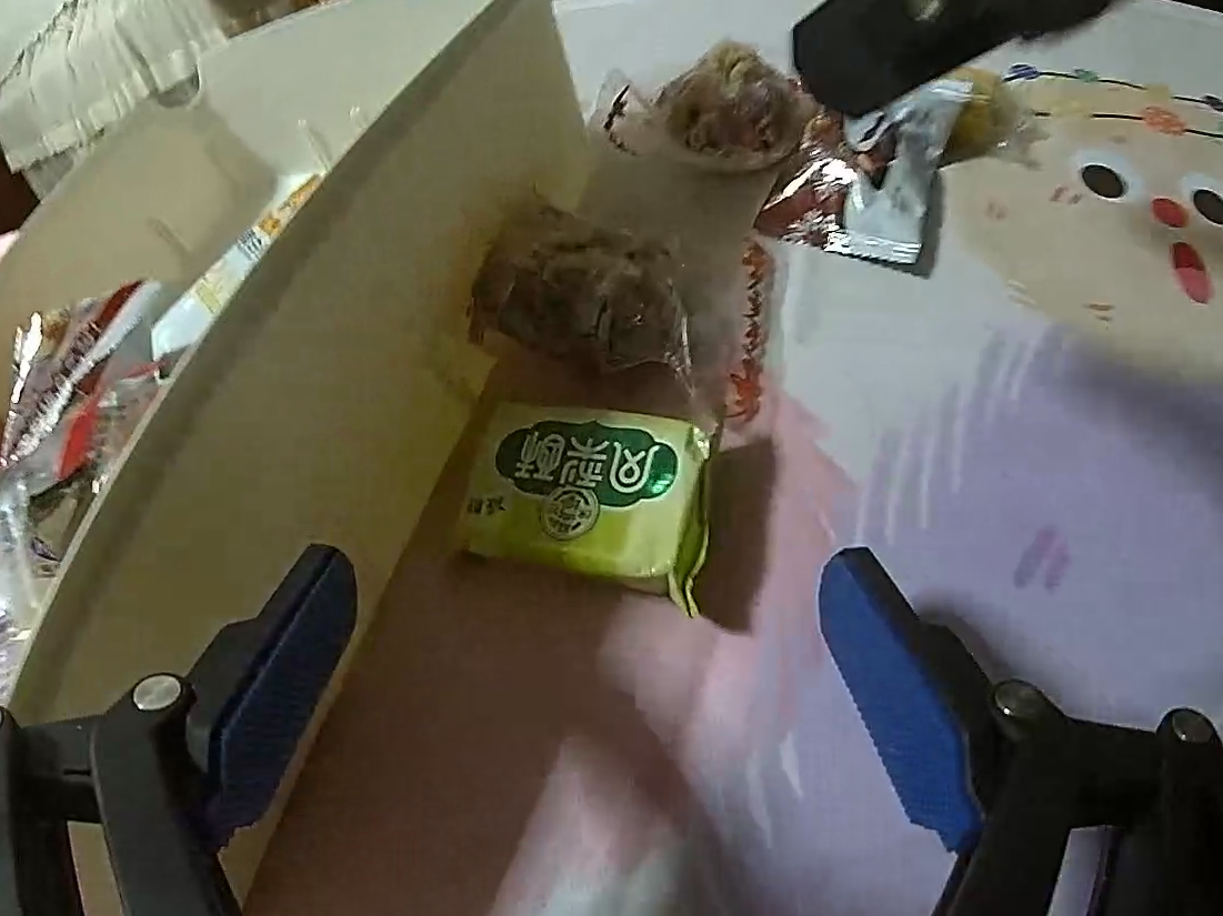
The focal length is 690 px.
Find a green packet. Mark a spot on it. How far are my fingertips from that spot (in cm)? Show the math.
Where the fingertips would meet: pixel (578, 553), depth ≈ 13.1 cm
Green packet: pixel (591, 492), depth ≈ 14.6 cm
Forward = object depth - fingertip depth = 14.6 - 13.1 = 1.5 cm
Right of the fingertips ≈ 0.3 cm
Down from the fingertips ≈ -0.9 cm
Distance = √(forward² + right² + down²) = √(1.5² + 0.3² + (-0.9)²) = 1.8 cm
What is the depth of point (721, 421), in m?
0.17
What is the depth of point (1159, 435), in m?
0.12
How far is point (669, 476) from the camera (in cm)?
14.1
